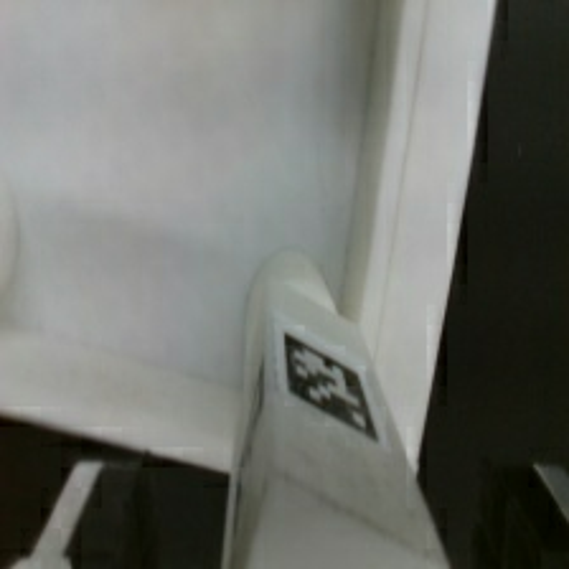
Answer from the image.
For the spot at pixel (511, 372) versus the spot at pixel (125, 486), closer to the camera is the spot at pixel (125, 486).
The camera's distance to the spot at pixel (171, 344) is greater than its distance to the spot at pixel (377, 245) by 1 inch.
The camera is separated from the spot at pixel (80, 26) by 5 inches.
In camera coordinates, the spot at pixel (176, 407) has a depth of 6 inches.
The range from the camera to the spot at pixel (115, 102) is 6 inches.
